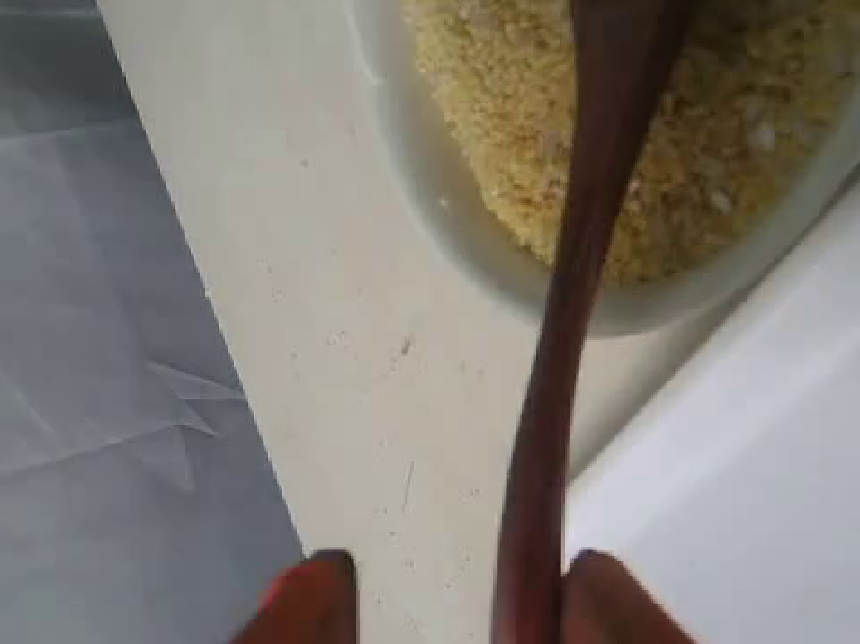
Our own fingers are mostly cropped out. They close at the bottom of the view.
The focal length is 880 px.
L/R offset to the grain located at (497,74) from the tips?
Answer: 0.6 cm right, roughly.
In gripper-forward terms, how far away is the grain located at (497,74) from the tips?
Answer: 7.2 cm along the approach axis.
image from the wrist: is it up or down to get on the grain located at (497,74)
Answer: I'd say up.
